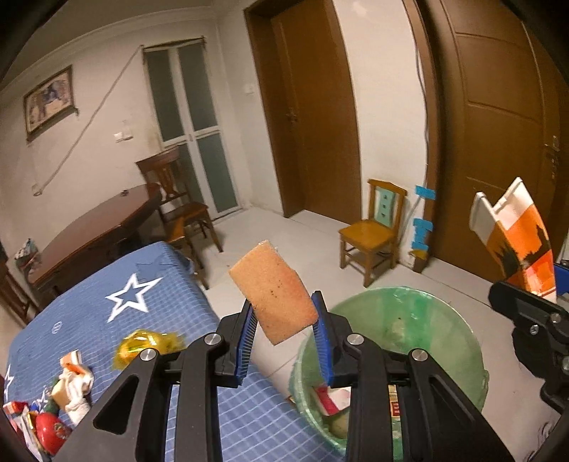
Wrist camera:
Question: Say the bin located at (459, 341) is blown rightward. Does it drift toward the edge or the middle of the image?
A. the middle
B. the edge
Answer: B

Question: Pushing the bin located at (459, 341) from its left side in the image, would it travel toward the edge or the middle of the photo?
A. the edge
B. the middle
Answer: A

